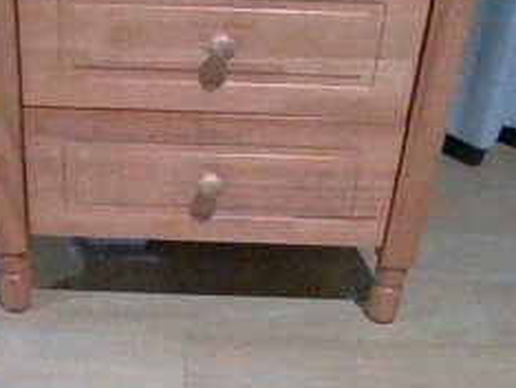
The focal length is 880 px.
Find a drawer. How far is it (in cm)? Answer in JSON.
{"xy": [117, 31], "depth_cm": 77.7}
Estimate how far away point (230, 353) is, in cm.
92.3
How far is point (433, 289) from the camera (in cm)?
103.2
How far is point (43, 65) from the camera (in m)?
0.792
